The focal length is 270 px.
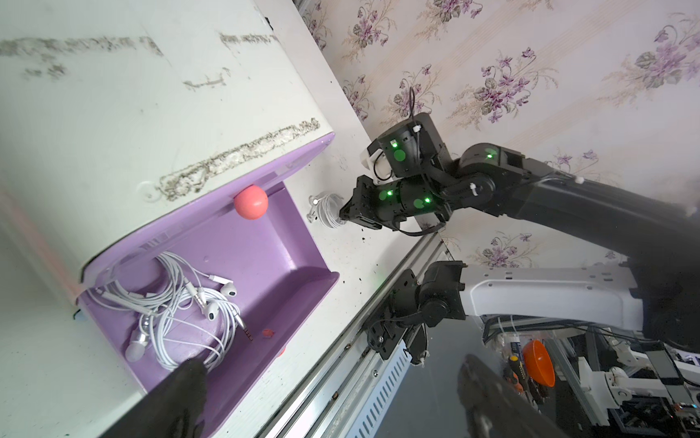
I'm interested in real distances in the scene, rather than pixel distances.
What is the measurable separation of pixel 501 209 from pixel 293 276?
271mm

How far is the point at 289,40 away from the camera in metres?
0.644

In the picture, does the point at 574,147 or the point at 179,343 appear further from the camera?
the point at 574,147

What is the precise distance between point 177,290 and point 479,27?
73.0 cm

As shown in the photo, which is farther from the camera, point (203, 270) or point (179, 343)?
point (203, 270)

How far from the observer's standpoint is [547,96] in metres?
0.594

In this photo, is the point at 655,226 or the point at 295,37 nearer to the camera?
the point at 655,226

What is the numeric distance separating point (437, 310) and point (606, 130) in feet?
1.578

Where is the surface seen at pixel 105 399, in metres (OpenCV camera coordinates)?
(-0.223, 0.154, 0.238)

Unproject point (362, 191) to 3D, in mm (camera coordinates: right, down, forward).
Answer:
(19, -42, 445)

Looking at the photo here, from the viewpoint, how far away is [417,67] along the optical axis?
2.302ft

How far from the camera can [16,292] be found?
22.1 centimetres

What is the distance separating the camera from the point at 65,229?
98mm

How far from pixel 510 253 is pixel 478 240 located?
79mm

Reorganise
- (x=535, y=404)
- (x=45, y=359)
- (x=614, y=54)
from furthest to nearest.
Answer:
(x=535, y=404) → (x=614, y=54) → (x=45, y=359)

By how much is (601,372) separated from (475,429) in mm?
1431

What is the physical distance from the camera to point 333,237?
51.1cm

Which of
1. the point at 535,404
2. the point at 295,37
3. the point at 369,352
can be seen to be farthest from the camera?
the point at 535,404

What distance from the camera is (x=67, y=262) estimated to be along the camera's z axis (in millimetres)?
106

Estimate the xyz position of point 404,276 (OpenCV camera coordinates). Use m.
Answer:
(0.116, 0.117, 0.608)

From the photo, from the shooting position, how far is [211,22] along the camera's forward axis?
0.577 ft

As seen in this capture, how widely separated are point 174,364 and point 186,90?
199 millimetres

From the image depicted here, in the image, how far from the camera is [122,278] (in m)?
0.211
